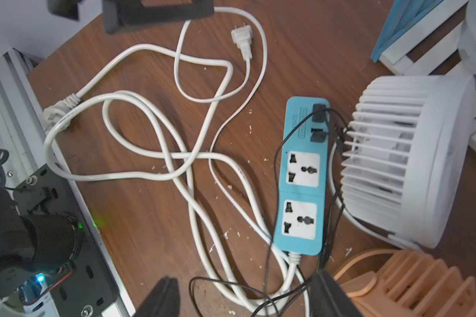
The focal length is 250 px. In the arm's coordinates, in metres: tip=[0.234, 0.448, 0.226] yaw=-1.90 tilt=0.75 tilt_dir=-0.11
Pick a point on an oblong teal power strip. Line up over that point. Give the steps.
Oblong teal power strip: at (301, 192)
Spot straight below the gripper: (270, 242)
Offset right in the image ≈ 0.035 m
Offset up in the image ≈ 0.048 m
Image right, in the arm's axes = (cos(yaw), sin(yaw)) = (cos(-1.90), sin(-1.90)) = (-0.323, -0.946)
Image up, in the arm's axes = (-sin(yaw), cos(yaw)) = (0.946, -0.323)
Move = offset right * image right + offset up * image up = 0.035 * (-0.323, -0.946) + 0.048 * (0.946, -0.323) = (0.034, -0.049) m
Target = tip + move = (0.234, 0.448) + (0.034, -0.049) = (0.268, 0.399) m
Distance to move = sqrt(0.034^2 + (-0.049)^2) = 0.060 m
Lined up already (within 0.02 m)? 0.060 >= 0.02, so no
